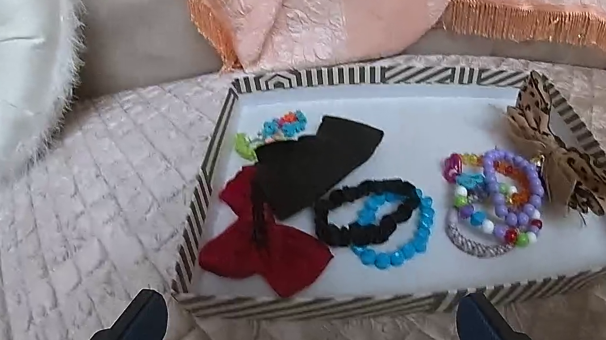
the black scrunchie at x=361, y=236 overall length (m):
0.07
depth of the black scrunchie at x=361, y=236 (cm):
22
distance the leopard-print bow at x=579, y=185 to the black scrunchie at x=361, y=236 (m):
0.17
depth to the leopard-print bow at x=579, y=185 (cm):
20
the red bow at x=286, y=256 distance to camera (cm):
22
